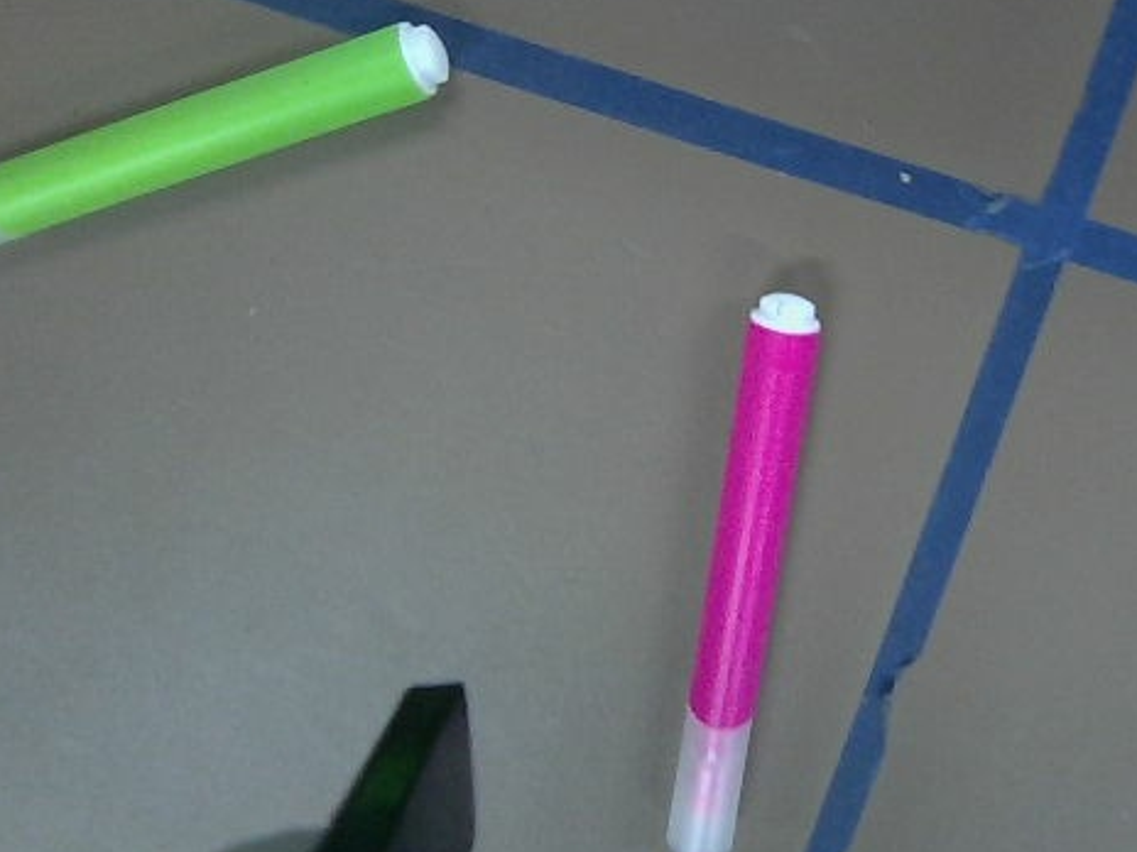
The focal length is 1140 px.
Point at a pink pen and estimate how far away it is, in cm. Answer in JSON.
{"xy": [782, 334], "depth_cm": 23.6}
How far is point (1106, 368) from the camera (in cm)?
25.2
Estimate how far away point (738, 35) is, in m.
0.24
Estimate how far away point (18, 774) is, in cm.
26.7
